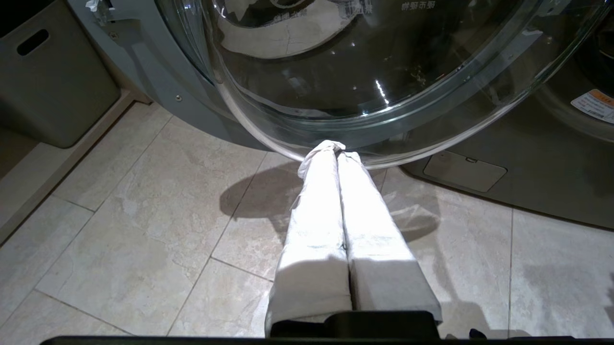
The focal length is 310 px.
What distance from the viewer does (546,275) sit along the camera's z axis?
0.717 metres

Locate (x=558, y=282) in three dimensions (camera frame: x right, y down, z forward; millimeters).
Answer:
(579, 241, 708)

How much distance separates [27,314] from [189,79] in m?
0.716

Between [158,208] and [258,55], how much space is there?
60.7cm

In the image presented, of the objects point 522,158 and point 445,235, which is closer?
point 522,158

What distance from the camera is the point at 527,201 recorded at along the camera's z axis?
76.2 cm

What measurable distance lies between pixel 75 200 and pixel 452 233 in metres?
0.980

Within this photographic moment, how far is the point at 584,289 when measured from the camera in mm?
700

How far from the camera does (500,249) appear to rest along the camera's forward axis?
2.459 ft

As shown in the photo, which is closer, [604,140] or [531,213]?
[604,140]

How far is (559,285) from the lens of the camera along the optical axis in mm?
704

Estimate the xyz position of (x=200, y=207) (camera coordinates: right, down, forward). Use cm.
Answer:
(-27.4, 7.6, 81.1)

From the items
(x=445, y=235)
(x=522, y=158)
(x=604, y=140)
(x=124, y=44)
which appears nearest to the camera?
(x=124, y=44)

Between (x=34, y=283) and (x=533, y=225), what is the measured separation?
47.44 inches

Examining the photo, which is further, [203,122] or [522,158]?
[522,158]

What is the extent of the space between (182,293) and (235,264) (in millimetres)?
131

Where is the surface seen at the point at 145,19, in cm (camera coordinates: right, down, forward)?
(-14.7, -14.5, 28.4)

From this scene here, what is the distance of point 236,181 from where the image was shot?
0.851 m

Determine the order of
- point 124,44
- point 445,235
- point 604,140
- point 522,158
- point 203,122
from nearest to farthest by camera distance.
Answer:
point 124,44
point 203,122
point 604,140
point 522,158
point 445,235

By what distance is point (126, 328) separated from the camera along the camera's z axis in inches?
26.19

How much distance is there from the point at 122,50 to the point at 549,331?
903 mm

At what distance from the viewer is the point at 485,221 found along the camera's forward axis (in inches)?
31.05

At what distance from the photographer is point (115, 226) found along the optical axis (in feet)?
2.579
